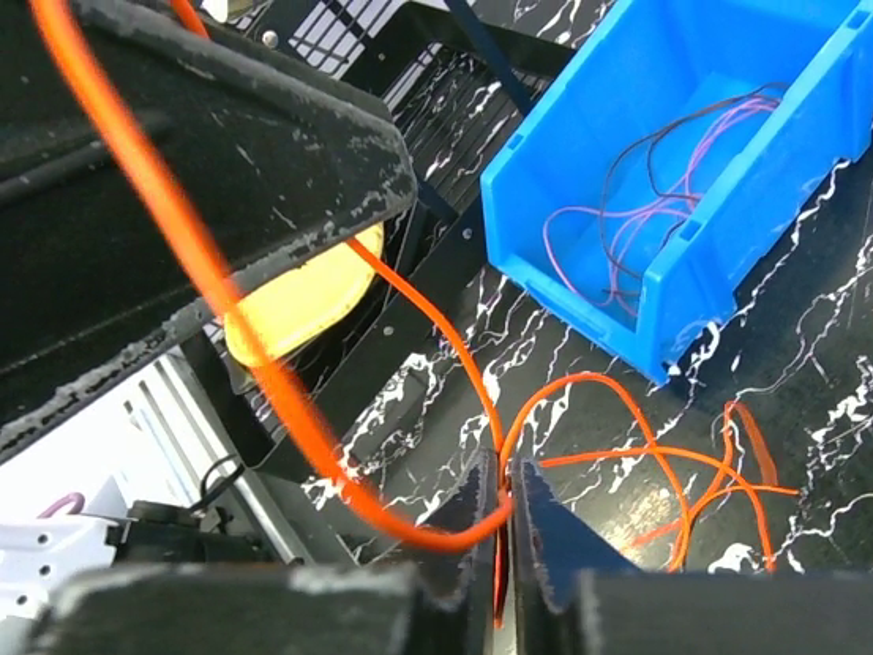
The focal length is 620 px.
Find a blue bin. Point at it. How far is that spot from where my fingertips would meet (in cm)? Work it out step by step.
Where the fingertips would meet: at (503, 466), depth ≈ 14.9 cm
Blue bin: at (660, 59), depth ≈ 43.0 cm
Forward = object depth − fingertip depth = 43.0 − 14.9 = 28.1 cm
Right of the fingertips ≈ 10.6 cm
Down from the fingertips ≈ -24.8 cm
Straight-line distance = √(forward² + right² + down²) = √(28.1² + 10.6² + (-24.8)²) = 38.9 cm
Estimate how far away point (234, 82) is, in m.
0.075
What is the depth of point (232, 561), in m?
0.493
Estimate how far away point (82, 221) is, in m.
0.072
